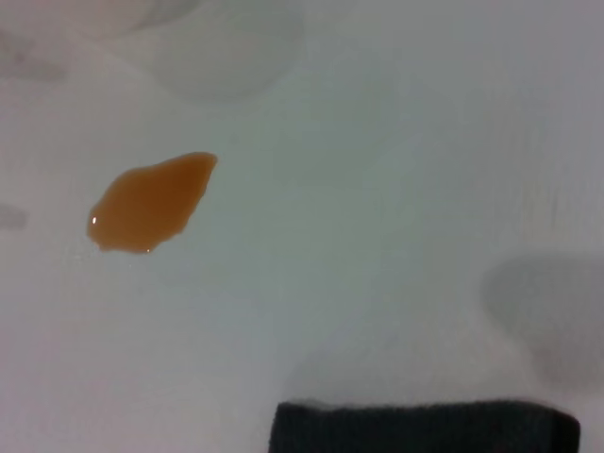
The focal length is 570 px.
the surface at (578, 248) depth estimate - 0.237 m
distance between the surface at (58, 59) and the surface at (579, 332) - 0.265 m
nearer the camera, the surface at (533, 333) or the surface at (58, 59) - The surface at (533, 333)
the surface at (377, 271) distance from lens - 0.242 m
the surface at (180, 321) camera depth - 0.243 m
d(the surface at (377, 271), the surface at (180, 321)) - 0.086 m
